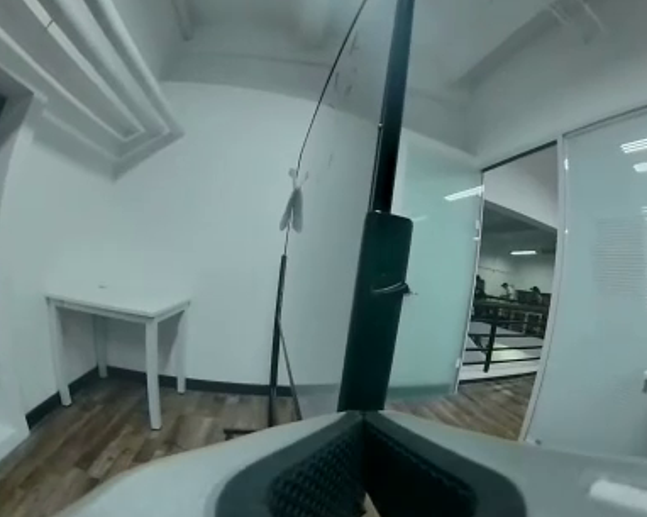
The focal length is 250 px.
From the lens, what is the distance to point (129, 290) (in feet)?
6.082

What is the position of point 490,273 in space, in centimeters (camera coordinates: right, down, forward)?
(215.2, 15.8, 288.7)

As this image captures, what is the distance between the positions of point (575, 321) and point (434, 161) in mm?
1780

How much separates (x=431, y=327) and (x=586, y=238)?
1.462m

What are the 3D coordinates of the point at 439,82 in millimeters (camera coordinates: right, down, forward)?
(1223, -2024, 2436)

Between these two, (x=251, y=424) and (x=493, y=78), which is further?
(x=493, y=78)

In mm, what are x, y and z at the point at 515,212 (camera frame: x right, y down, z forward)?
(2310, -623, 2603)

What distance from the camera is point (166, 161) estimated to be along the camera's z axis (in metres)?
1.927

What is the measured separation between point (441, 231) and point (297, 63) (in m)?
2.090

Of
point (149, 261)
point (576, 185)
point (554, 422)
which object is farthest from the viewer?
point (149, 261)

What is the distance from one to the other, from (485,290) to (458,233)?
1.227m

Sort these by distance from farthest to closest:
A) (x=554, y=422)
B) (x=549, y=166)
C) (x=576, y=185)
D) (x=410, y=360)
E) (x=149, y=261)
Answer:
(x=549, y=166) > (x=410, y=360) > (x=149, y=261) > (x=576, y=185) > (x=554, y=422)

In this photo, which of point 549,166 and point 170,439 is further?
point 549,166

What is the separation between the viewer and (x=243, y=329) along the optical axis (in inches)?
77.44

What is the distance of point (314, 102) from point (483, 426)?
10.229ft

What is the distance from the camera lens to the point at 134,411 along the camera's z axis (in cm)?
145.1

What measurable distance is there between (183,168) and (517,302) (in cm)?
400.3

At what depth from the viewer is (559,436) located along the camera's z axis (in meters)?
1.020

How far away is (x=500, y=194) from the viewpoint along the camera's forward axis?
2.554 metres

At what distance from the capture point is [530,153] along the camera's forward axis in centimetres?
174.8

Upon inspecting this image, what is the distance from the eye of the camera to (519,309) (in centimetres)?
276.0

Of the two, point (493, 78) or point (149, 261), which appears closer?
point (149, 261)

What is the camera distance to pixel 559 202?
1397 millimetres
